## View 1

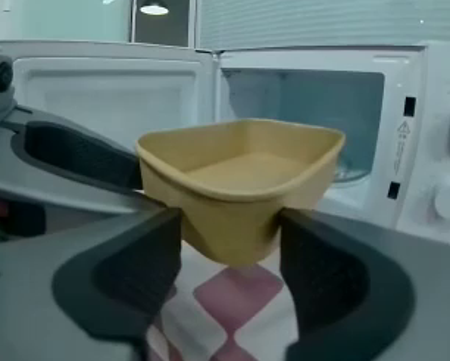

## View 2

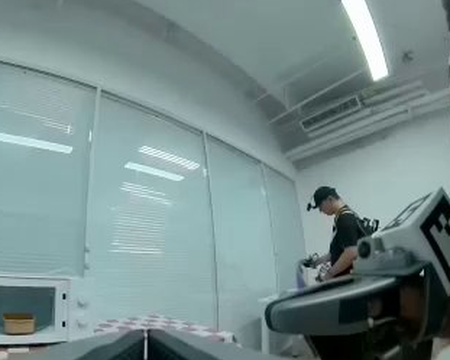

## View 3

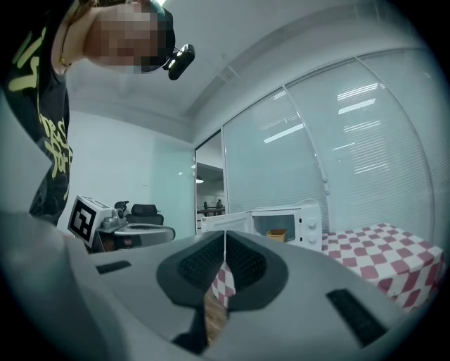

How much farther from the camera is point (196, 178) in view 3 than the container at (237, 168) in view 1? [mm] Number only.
2140
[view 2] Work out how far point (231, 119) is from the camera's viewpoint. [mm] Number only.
2683
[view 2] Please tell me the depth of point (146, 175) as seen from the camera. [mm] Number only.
1503
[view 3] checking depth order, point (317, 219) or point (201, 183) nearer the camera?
point (317, 219)
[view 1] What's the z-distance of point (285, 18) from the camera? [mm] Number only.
592
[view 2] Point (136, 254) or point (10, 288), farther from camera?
point (136, 254)
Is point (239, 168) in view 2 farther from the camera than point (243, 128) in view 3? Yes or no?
Yes
